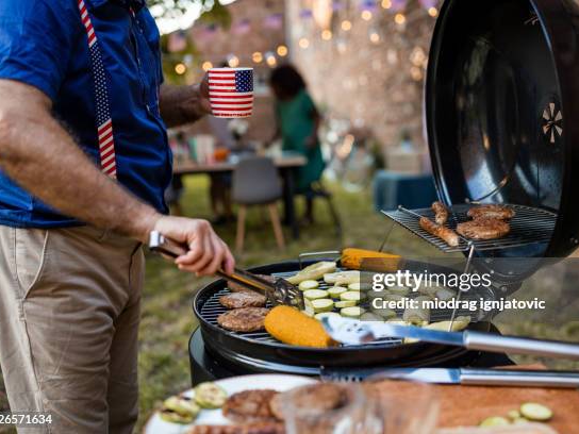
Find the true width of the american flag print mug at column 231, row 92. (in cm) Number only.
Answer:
9
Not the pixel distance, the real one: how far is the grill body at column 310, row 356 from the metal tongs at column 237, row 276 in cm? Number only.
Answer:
20
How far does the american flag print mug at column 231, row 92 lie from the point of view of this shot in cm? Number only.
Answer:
177
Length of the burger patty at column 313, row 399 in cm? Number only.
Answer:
11
